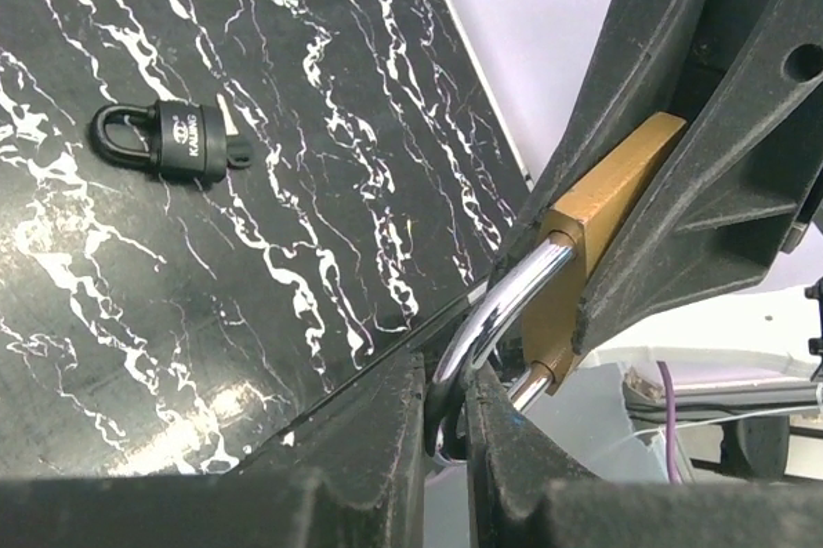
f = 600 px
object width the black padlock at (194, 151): 2.2in
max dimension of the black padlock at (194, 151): 4.6in
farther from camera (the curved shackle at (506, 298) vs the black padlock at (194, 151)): the black padlock
